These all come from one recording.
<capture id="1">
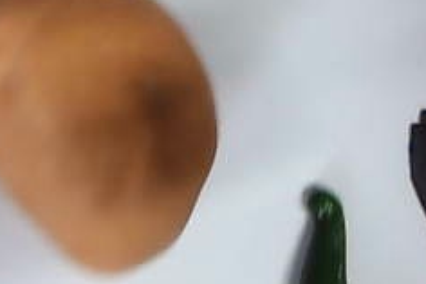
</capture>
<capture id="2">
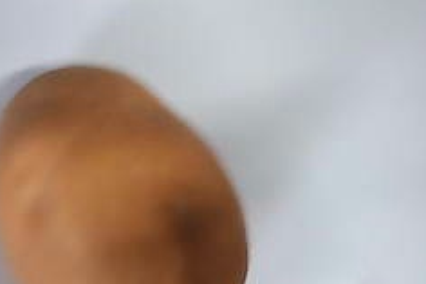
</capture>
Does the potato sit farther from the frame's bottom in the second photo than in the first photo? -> no
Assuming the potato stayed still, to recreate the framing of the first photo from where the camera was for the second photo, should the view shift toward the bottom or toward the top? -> toward the bottom
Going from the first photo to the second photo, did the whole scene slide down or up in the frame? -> down
